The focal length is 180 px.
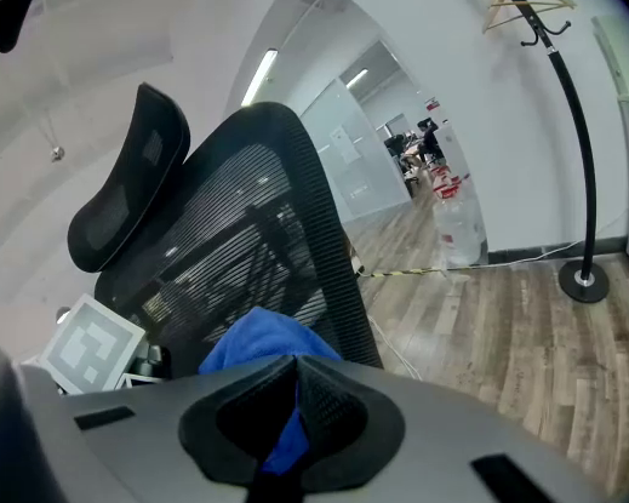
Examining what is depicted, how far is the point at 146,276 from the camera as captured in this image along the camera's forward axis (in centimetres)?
21.8

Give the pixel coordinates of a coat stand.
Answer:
(584, 139)

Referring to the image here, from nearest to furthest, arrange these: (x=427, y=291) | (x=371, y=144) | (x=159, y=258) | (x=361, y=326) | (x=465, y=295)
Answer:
(x=361, y=326) < (x=159, y=258) < (x=465, y=295) < (x=427, y=291) < (x=371, y=144)

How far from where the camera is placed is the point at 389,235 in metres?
2.205

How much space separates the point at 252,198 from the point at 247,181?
19 mm

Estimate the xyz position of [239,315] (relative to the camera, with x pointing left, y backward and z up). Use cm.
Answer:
(9.5, -21.3, -8.2)

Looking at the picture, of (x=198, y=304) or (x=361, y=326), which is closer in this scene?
(x=361, y=326)

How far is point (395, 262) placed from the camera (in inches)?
63.60

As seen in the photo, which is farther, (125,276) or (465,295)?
(465,295)

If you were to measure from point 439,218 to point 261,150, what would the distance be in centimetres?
126.2

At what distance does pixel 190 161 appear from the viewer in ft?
0.611

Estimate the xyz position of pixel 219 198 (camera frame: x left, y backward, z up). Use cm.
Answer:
(10.7, -19.2, 6.3)

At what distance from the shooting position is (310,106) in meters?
2.937

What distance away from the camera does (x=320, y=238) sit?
0.178 m

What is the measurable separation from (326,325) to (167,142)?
0.279m

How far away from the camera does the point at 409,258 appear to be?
154.6 cm

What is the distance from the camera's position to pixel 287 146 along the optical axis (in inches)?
6.39

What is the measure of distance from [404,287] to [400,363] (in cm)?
60.0
